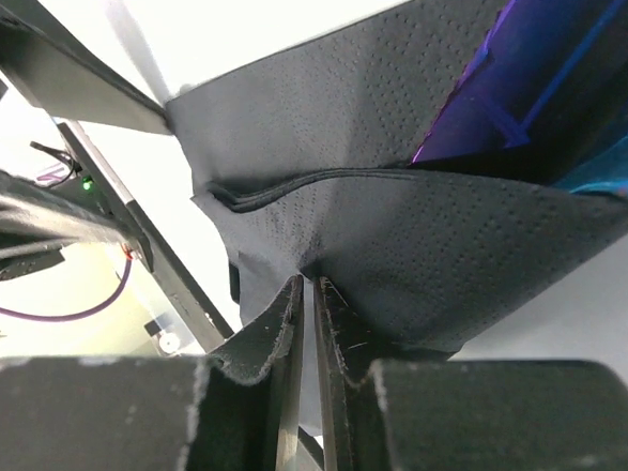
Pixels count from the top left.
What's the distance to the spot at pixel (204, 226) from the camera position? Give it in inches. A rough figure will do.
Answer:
10
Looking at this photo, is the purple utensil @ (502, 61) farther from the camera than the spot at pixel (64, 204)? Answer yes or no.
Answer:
no
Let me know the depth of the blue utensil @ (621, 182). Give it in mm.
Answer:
57
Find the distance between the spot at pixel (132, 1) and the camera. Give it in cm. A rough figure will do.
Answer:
17
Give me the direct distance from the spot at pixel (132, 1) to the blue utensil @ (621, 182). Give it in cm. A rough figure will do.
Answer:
18
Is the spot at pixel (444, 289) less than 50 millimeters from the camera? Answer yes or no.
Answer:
no
